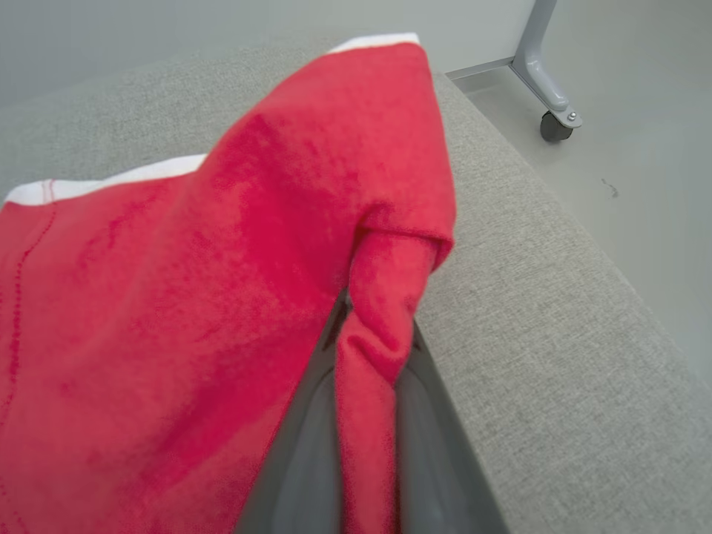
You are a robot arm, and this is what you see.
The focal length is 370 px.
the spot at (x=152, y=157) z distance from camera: 22 cm.
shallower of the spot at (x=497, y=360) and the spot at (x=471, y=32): The spot at (x=497, y=360).
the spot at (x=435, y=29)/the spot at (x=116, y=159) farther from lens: The spot at (x=435, y=29).
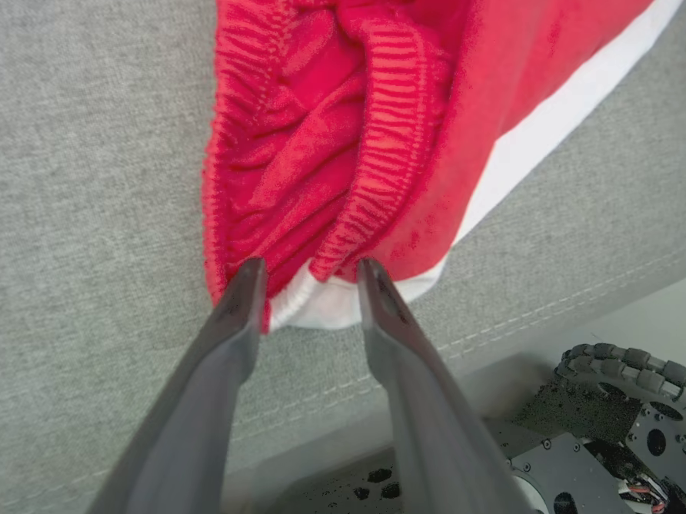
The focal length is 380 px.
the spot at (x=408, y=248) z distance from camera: 12 cm.
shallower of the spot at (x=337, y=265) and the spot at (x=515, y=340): The spot at (x=337, y=265).
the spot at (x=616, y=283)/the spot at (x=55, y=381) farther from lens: The spot at (x=616, y=283).
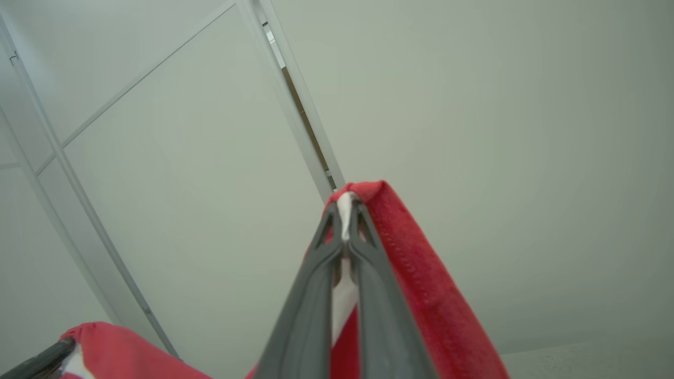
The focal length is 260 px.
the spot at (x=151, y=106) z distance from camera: 77 cm.
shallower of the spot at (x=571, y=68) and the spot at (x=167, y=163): The spot at (x=571, y=68).
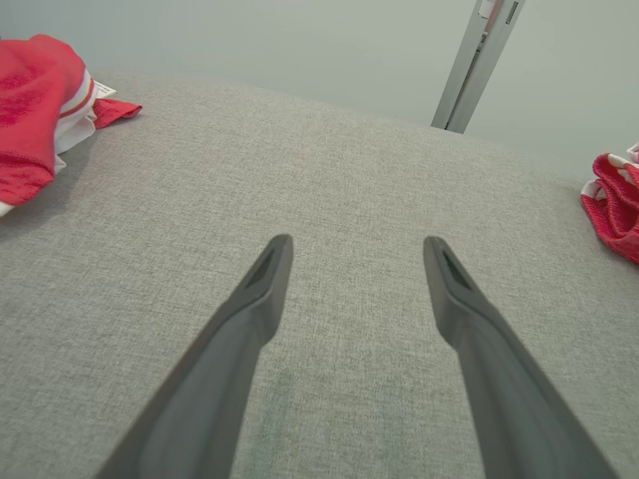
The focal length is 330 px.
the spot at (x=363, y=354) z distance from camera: 16 cm.
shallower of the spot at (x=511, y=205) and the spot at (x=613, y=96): The spot at (x=511, y=205).
